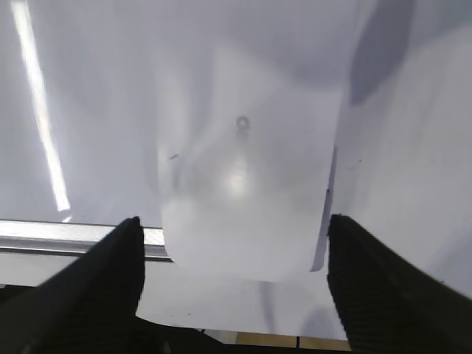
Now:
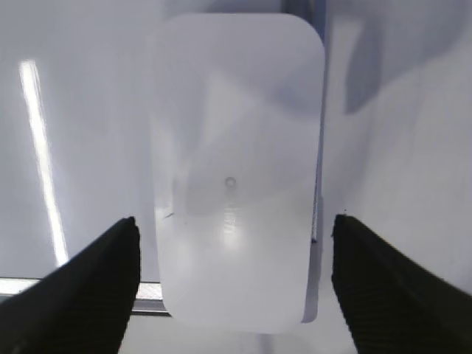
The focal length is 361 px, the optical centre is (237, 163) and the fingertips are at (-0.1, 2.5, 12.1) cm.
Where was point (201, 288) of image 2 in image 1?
[206, 237]
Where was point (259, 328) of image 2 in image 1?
[264, 276]
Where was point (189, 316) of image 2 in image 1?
[191, 263]
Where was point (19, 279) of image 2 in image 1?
[18, 221]
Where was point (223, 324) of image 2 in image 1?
[228, 272]
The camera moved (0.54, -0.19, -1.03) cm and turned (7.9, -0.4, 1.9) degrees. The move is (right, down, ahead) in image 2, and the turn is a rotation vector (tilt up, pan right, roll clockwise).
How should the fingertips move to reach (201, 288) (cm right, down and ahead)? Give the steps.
Match in image 1: (206, 237)
Lens distortion: small
Without the rotation = (206, 237) rotated by (-7.9, 0.4, -1.9) degrees = (211, 292)
Disparity in x = 211 - 201 = 10 px
Pixels from centre = 211 - 237 = -26 px
Depth = (focal length * move right - pixels from centre * move ahead) / disparity = (361 * 0.54 - (-26) * (-1.03)) / 10 = (194.94 - 26.78) / 10 = 168.16 / 10 = 16.8 cm
Right of the camera = (x - centre x) * depth / focal length = (201 - 237) * 16.8 / 361 = -1.7 cm
Down from the camera = (y - centre y) * depth / focal length = (288 - 163) * 16.8 / 361 = 5.8 cm
From the fingertips = (right, down, depth) - fingertips = (-1.7, 5.8, 16.8) - (-0.1, 2.5, 12.1) = (-1.6, 3.3, 4.7) cm
Would the fingertips close on that exact spot? no
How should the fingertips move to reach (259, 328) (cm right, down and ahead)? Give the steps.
Match in image 1: (264, 276)
Lens distortion: small
Without the rotation = (264, 276) rotated by (-7.9, 0.4, -1.9) degrees = (273, 332)
Disparity in x = 273 - 259 = 14 px
Pixels from centre = 273 - 237 = 36 px
Depth = (focal length * move right - pixels from centre * move ahead) / disparity = (361 * 0.54 - 36 * (-1.03)) / 14 = (194.94 - (-37.08)) / 14 = 232.02 / 14 = 16.6 cm
Right of the camera = (x - centre x) * depth / focal length = (259 - 237) * 16.6 / 361 = 1.0 cm
Down from the camera = (y - centre y) * depth / focal length = (328 - 163) * 16.6 / 361 = 7.6 cm
From the fingertips = (right, down, depth) - fingertips = (1.0, 7.6, 16.6) - (-0.1, 2.5, 12.1) = (1.1, 5.1, 4.5) cm
Would the fingertips close on that exact spot? no
